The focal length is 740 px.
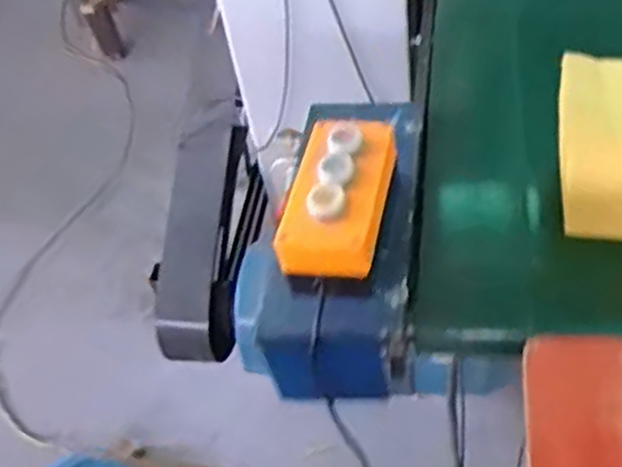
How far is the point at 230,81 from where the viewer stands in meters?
1.403

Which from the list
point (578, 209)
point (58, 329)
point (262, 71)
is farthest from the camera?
point (58, 329)

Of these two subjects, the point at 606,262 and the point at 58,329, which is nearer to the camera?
the point at 606,262

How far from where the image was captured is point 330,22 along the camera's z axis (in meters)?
1.171

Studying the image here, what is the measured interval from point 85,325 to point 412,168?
4.475ft

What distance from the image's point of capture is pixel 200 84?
1495mm

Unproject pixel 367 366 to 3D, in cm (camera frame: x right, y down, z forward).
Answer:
(5.0, 11.3, 63.0)

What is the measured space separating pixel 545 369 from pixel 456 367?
0.646 m

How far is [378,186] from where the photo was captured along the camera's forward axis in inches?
24.19

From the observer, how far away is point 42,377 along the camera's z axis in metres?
1.901

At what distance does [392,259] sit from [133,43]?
77.44 inches

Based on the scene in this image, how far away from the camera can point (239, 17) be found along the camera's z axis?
3.893 ft

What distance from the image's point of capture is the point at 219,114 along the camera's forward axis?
1.407 meters

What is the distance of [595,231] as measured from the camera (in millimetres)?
644

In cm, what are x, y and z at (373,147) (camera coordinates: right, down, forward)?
(5.6, -7.3, 63.5)

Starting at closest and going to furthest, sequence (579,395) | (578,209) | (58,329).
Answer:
(579,395) < (578,209) < (58,329)

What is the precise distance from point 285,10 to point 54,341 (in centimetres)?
109.3

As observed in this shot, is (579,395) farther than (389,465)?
No

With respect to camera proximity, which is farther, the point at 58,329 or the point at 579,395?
the point at 58,329

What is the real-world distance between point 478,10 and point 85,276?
4.166 feet

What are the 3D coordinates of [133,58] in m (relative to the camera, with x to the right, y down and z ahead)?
(-0.517, -0.528, 2.389)

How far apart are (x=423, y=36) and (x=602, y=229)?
35.7 cm

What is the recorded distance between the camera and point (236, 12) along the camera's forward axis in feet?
3.877
